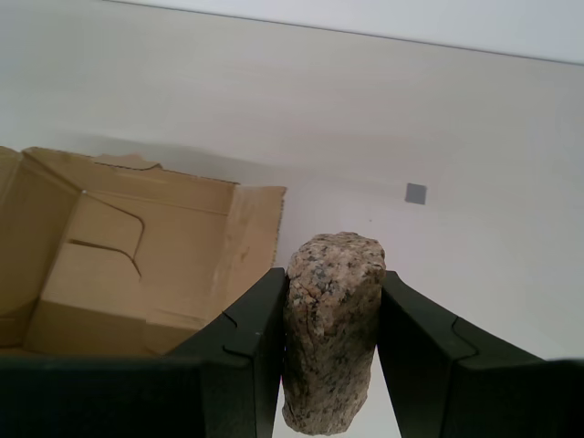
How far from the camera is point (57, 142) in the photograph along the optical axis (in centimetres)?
47.5

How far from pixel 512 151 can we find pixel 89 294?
55.4 cm

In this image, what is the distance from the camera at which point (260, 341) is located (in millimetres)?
64

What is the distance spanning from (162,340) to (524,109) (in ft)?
1.800

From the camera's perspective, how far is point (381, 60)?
0.508m

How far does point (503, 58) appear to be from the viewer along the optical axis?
50.9 cm

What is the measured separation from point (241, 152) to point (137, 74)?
20.1 cm

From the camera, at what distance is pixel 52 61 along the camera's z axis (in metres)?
0.514

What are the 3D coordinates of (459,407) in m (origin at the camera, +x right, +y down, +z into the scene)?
(0.026, 0.030, 0.056)

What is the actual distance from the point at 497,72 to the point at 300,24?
0.965ft

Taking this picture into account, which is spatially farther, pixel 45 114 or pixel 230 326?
pixel 45 114

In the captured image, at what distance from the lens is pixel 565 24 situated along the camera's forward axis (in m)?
0.454

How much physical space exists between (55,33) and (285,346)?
65.0 centimetres

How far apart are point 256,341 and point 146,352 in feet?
1.249

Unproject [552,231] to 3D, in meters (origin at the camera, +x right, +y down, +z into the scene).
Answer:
(0.312, 0.013, 0.434)

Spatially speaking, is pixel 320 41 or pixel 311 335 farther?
pixel 320 41

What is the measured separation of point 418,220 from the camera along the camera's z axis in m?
0.439

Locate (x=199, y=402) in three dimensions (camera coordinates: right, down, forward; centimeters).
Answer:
(-1.0, 1.9, 3.7)

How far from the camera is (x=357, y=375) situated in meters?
0.097

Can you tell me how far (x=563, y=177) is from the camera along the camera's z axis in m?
0.455
